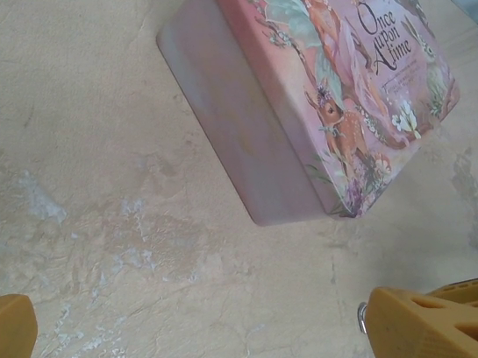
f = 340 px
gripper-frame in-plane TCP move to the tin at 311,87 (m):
right by 0.069; up by 0.033
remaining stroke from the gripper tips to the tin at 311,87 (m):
0.140
